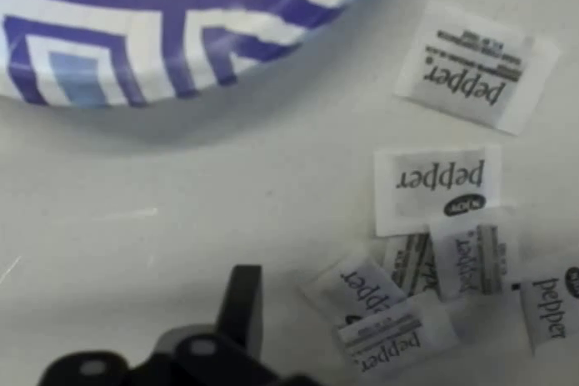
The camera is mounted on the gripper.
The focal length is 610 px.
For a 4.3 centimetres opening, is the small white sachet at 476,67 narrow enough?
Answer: Yes.
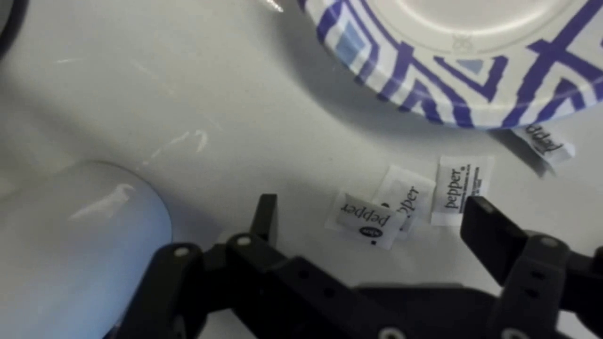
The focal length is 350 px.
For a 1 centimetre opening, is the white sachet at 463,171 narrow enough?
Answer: No.
